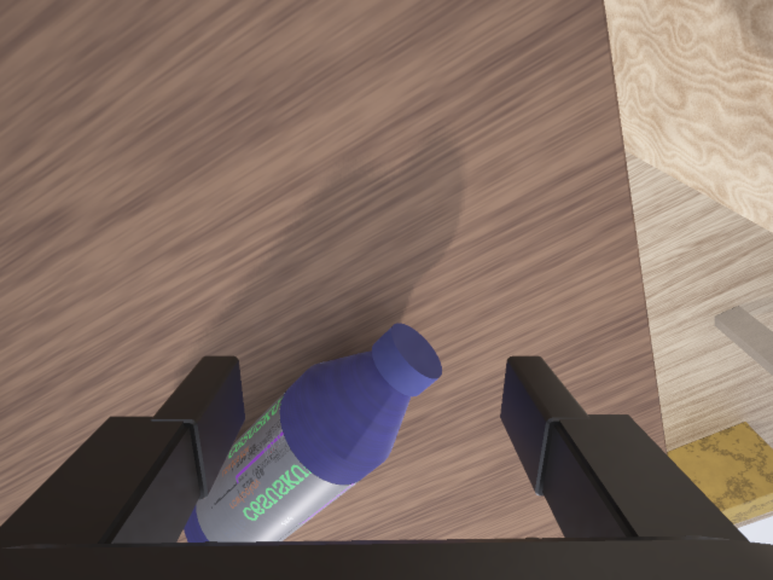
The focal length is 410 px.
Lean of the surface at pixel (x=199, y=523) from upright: 32 deg
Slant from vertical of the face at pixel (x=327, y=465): 72 deg
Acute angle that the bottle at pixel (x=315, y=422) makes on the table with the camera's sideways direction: 49 deg
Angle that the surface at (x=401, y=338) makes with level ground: 90 deg
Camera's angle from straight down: 38 deg
